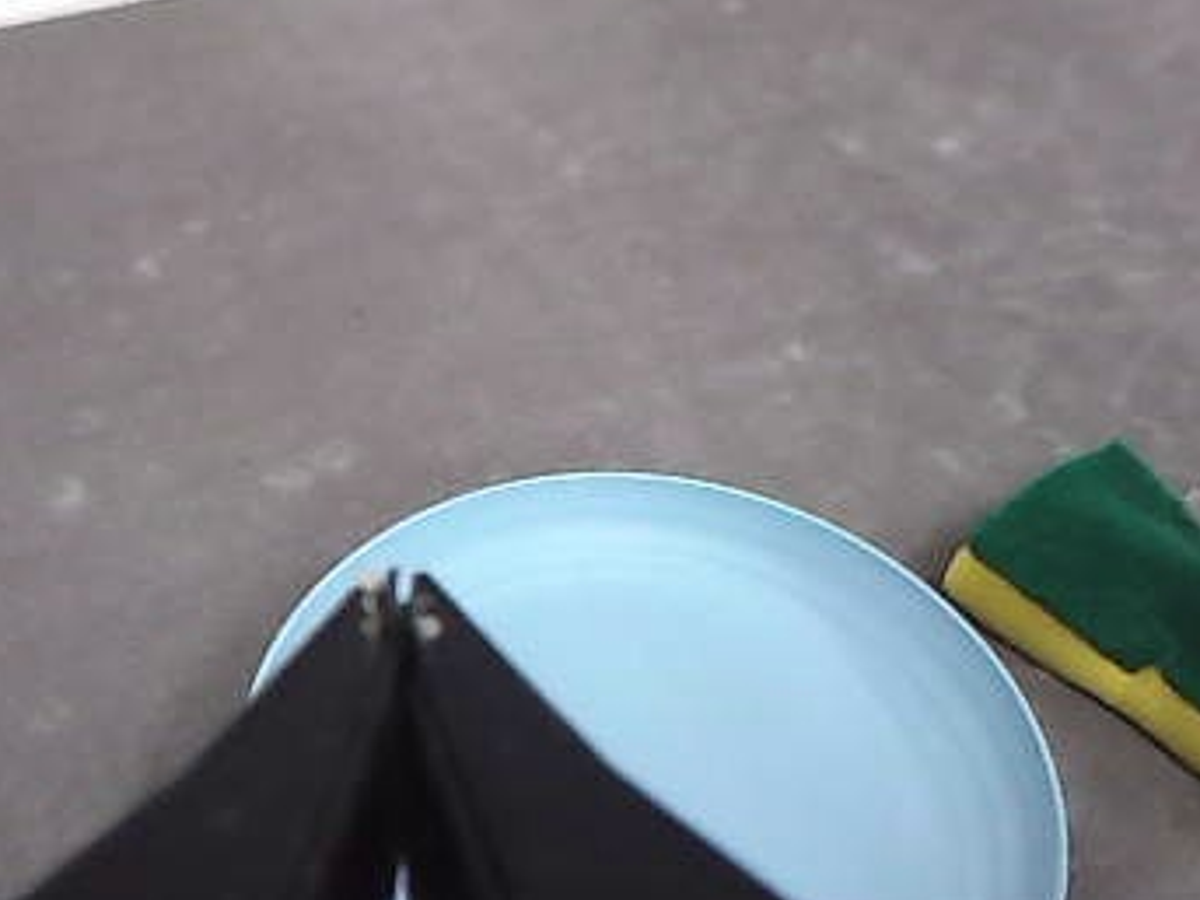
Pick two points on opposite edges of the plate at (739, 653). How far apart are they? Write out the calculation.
True size ≈ 19.2 cm
Edge pixels: (378, 536), (1066, 824)
Size in the image = √((1066 − 378)² + (824 − 536)²) = 746 px
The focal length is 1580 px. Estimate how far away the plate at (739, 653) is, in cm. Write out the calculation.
Distance = focal length × true size ÷ size in the image = 1580 × 19.2 ÷ 746 = 40.7 cm
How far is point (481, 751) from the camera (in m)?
0.10
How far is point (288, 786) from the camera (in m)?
0.09
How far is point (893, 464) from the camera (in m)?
0.52
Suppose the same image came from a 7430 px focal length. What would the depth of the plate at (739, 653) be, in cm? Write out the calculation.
Distance = focal length × true size ÷ size in the image = 7430 × 19.2 ÷ 746 = 191.2 cm
